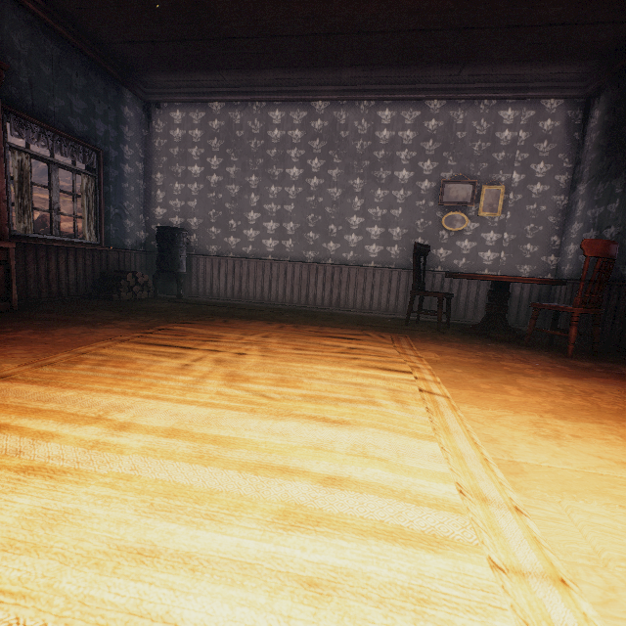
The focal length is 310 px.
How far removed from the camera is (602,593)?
759mm

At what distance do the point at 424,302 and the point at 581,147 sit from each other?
11.2 feet

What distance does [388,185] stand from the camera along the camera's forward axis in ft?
18.6

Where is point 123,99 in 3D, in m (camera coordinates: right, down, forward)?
(-3.43, -3.87, 5.67)

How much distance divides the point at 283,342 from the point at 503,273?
15.2 feet

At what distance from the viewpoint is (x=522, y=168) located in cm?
530

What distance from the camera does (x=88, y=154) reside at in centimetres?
508

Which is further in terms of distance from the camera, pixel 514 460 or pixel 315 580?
pixel 514 460

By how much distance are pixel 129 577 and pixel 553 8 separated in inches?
238

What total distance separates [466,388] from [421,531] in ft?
4.89

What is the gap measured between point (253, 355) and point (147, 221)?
5.55 metres

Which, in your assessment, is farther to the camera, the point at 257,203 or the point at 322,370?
the point at 257,203

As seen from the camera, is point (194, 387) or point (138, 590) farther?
point (194, 387)

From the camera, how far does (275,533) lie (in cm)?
80

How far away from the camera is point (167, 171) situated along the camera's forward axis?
6.29m

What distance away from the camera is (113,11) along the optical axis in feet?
13.7

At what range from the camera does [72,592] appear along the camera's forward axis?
630 millimetres

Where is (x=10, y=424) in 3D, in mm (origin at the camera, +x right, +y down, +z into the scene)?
(-1174, 434, 1214)

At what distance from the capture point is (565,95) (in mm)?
4996

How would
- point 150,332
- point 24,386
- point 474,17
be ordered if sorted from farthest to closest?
1. point 474,17
2. point 150,332
3. point 24,386

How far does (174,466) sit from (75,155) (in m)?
5.72

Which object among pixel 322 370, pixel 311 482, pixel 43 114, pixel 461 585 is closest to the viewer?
pixel 461 585

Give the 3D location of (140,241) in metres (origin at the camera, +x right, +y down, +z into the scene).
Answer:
(-3.54, -1.47, 6.42)
